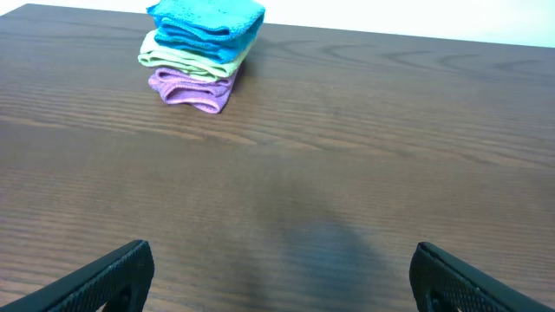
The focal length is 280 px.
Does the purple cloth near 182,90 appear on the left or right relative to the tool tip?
To grasp the purple cloth near 182,90, the jaws have to slide left.
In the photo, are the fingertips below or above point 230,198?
In the photo, the fingertips are below point 230,198.
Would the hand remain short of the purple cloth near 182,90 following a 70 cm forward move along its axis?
nope
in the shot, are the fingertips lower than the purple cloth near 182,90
Yep.
